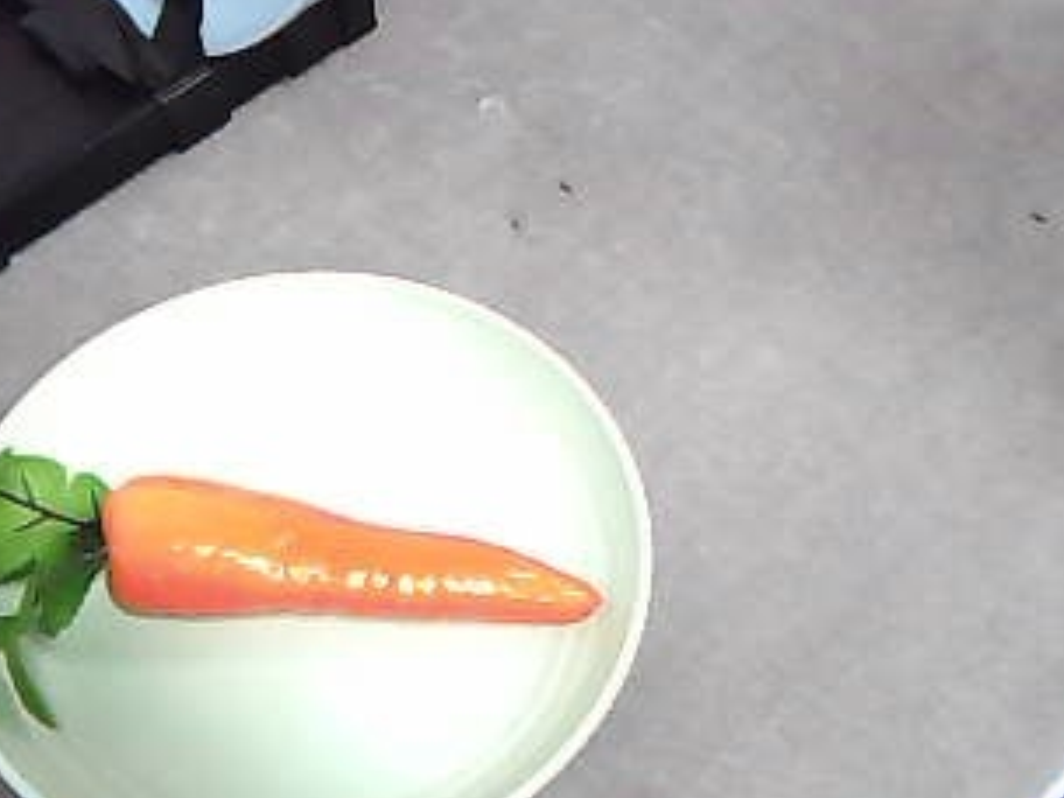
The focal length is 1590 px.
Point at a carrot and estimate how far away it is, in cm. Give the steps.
Position in the image: (197, 547)
Opposite edges: (105, 544), (522, 553)
Size in the image = √((522 − 105)² + (553 − 544)²) = 417 px
Real size ≈ 11.7 cm
Distance = focal length × real size ÷ size in the image = 1590 × 11.7 ÷ 417 = 44.6 cm
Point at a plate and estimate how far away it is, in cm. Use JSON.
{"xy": [260, 754], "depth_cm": 44.6}
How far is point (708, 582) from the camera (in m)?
0.48
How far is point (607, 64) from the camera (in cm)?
58.2
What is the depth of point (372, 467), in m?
0.49
